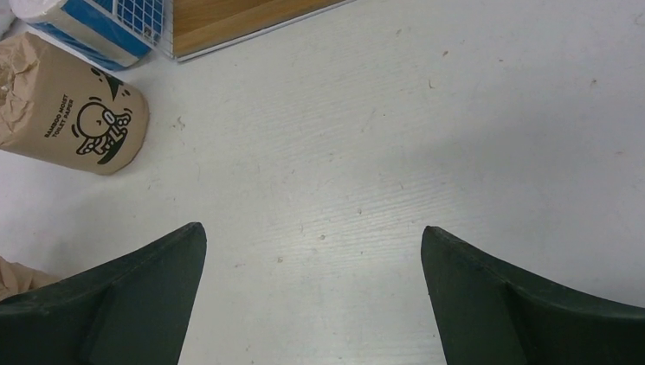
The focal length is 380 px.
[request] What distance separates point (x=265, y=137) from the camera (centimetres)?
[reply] 35.3 cm
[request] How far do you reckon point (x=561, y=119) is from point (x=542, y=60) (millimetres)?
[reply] 49 mm
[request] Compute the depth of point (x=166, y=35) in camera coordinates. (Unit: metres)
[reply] 0.428 m
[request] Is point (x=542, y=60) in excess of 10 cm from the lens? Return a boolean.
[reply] true
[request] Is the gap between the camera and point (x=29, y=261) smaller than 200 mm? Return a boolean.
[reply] false
